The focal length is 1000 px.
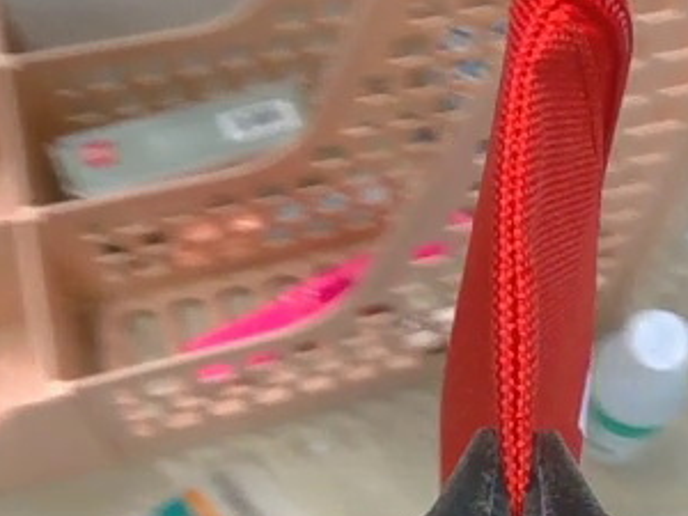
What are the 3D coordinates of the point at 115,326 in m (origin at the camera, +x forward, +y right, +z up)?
(0.508, -0.107, -0.034)

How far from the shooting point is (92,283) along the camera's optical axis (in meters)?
0.496

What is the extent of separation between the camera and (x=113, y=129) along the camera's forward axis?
495 mm

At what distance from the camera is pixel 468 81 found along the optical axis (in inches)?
16.91

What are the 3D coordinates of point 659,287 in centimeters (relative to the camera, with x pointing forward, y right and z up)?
(51.8, 17.0, -1.5)

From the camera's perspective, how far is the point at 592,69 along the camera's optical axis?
5.71 inches

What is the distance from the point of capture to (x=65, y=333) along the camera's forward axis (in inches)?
18.09

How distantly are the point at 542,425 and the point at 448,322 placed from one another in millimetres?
311

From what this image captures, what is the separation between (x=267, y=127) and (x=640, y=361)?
0.696 feet

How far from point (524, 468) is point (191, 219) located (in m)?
0.366

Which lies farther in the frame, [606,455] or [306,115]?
[306,115]

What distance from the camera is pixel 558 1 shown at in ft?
0.459

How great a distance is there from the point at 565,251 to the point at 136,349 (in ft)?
1.277

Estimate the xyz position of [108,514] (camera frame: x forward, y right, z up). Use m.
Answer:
(0.467, -0.104, -0.117)

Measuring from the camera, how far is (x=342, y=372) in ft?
1.514

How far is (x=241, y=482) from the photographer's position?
1.547ft

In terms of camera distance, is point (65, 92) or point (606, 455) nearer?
point (606, 455)

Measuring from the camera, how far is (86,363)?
0.486 m

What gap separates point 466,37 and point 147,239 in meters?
0.174

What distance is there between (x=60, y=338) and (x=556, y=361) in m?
0.340
